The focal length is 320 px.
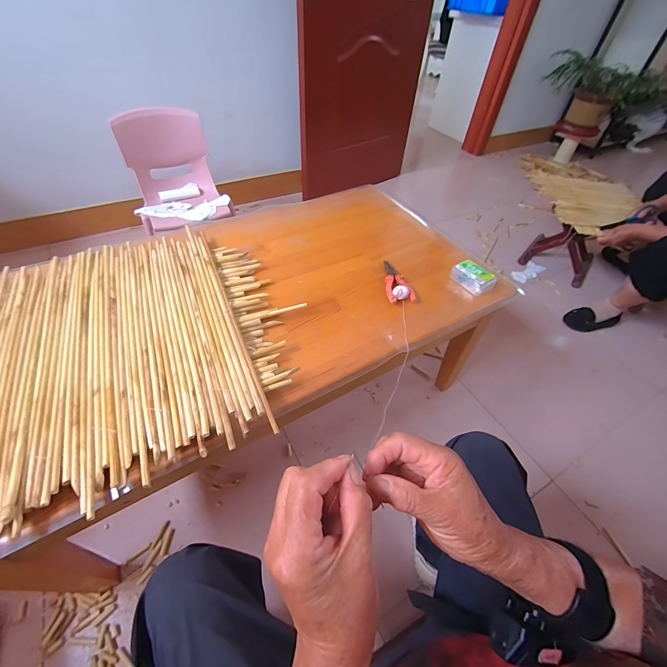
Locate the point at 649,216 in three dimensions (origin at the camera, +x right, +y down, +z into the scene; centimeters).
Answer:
(105.0, -38.9, 105.3)

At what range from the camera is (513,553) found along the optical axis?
9.09 inches

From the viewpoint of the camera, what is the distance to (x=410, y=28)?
1.361m

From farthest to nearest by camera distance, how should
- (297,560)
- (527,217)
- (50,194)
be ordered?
(527,217) → (50,194) → (297,560)

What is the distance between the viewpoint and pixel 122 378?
49.6cm

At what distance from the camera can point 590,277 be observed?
1305 millimetres

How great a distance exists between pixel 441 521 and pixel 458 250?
692 millimetres

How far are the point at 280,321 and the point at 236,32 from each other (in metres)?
1.378

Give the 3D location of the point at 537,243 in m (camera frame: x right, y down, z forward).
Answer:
(0.925, -0.407, 1.438)

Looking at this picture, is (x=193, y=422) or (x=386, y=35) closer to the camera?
(x=193, y=422)

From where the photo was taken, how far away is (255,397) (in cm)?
48.5

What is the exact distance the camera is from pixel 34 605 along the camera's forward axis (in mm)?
663

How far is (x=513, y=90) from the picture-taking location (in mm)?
1986

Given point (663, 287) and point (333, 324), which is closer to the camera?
point (333, 324)

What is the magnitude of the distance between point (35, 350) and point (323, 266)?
1.838 ft

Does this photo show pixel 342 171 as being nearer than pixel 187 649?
No

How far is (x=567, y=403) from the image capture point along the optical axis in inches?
42.50

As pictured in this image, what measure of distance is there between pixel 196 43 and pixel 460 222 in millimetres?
1377

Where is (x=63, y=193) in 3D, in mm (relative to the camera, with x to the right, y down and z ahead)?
(-1151, -595, 1348)

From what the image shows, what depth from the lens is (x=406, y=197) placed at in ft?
6.100

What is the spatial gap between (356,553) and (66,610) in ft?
2.844

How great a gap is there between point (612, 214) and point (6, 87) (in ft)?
7.173

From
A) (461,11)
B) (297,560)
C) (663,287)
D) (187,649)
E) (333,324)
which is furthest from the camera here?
(461,11)
